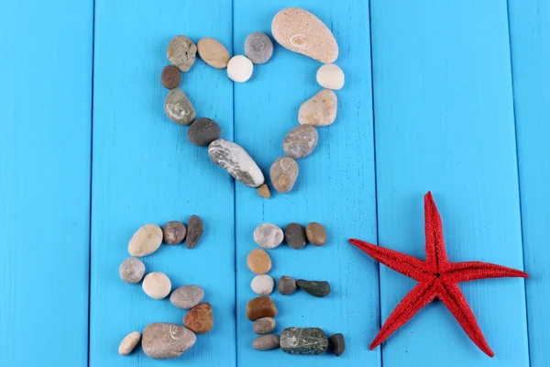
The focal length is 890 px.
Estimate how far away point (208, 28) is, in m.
0.602
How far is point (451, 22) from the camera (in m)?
0.599
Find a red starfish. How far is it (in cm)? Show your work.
Position in the image: (435, 280)
Opposite edges: (351, 239), (492, 351)
Size in the image = sqrt((492 - 351)**2 + (351 - 239)**2) = 180 px
Actual size ~ 11.2 cm
Depth = focal length * actual size / size in the image = 890 * 11.2 / 180 = 55.4 cm
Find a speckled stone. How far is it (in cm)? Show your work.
Position in the image: (304, 34)
Opposite edges: (275, 16), (337, 55)
Size in the image = sqrt((337 - 275)**2 + (55 - 16)**2) = 73 px
Actual size ~ 4.9 cm
Depth = focal length * actual size / size in the image = 890 * 4.9 / 73 = 59.7 cm
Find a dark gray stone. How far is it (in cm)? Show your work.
Position in the image: (303, 340)
Opposite edges: (280, 339), (327, 341)
Size in the image = sqrt((327 - 280)**2 + (341 - 339)**2) = 47 px
Actual size ~ 3.0 cm
Depth = focal length * actual size / size in the image = 890 * 3.0 / 47 = 56.8 cm
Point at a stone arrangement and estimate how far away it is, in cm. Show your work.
Position in the image: (241, 70)
Opposite edges: (190, 139), (336, 44)
Size in the image = sqrt((336 - 190)**2 + (139 - 44)**2) = 174 px
Actual size ~ 11.5 cm
Depth = focal length * actual size / size in the image = 890 * 11.5 / 174 = 58.8 cm
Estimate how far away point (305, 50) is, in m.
0.587
